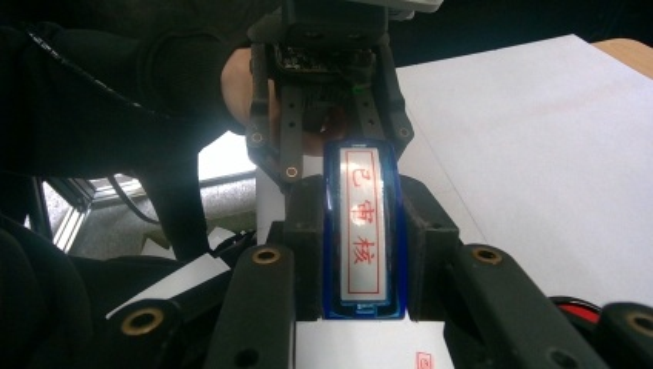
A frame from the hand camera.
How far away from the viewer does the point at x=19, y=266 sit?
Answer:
26.0cm.
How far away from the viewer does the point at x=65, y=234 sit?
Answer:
123.7cm.
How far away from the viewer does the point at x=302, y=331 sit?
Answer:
25.4cm.
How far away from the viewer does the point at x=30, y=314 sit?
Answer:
25.1cm.
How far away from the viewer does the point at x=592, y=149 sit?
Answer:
34.4cm.
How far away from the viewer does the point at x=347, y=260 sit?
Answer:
8.0cm.
